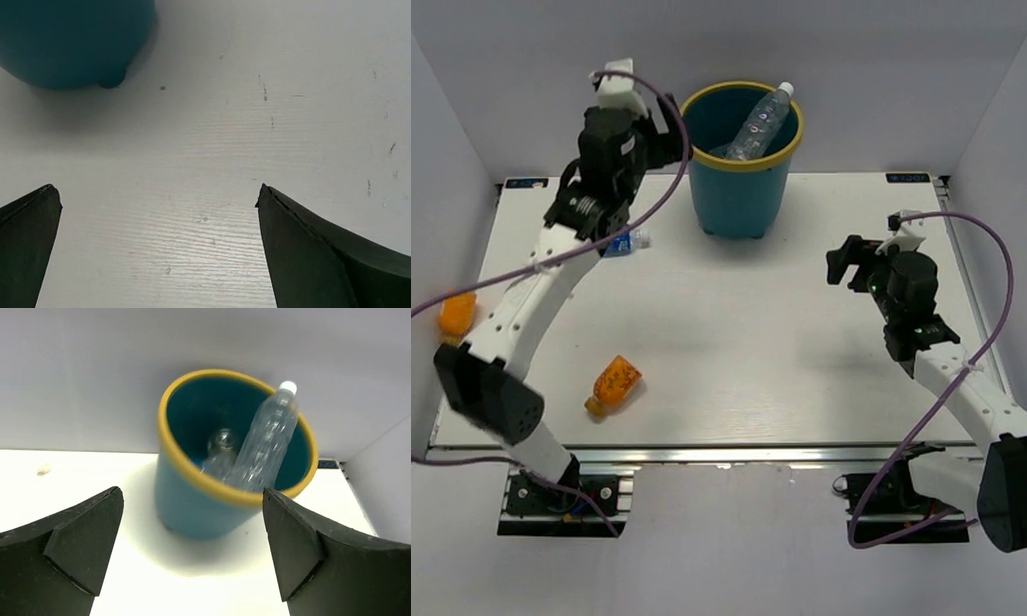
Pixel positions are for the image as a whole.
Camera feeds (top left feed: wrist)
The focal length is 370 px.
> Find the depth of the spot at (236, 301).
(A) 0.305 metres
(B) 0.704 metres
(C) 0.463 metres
A
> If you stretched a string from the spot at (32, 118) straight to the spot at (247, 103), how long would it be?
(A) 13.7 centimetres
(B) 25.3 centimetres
B
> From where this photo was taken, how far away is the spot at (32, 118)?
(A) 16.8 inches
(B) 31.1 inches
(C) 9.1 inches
A
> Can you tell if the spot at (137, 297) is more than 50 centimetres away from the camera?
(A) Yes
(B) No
B
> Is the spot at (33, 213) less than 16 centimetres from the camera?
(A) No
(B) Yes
B
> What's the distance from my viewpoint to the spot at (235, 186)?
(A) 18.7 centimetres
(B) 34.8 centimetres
B
